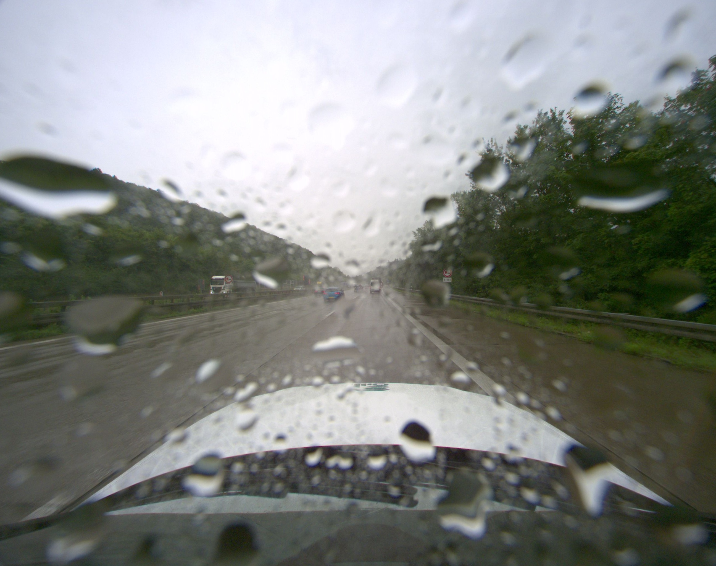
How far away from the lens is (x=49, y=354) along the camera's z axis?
6339 millimetres

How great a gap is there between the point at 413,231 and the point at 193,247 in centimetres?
4677

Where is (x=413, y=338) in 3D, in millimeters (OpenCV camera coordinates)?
(1447, 1601, 7681)

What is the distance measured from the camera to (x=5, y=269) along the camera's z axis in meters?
27.9

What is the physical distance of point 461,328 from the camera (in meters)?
22.1

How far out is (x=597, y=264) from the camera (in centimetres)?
1131

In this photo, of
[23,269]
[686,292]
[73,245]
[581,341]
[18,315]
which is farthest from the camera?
[73,245]

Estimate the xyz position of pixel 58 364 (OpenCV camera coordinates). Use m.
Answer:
(-6.41, 1.73, 5.64)

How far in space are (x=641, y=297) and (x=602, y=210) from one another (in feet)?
13.6

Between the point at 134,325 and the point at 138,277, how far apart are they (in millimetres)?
38663

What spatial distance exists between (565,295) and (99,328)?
22314 mm

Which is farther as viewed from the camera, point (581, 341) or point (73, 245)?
point (73, 245)

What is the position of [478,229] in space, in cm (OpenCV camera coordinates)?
(951, -423, 2205)

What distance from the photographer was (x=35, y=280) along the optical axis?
91.7ft

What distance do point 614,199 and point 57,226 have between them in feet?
173

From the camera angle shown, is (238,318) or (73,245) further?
(73,245)

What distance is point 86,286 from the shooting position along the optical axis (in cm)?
3330

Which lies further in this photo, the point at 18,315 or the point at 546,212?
the point at 546,212

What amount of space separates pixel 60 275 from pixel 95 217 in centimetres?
1457

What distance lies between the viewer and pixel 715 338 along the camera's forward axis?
15.4 ft

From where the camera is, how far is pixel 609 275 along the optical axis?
34.3 ft

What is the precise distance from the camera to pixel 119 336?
28.8 ft

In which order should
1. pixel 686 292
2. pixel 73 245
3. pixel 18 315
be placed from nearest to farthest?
pixel 686 292 → pixel 18 315 → pixel 73 245
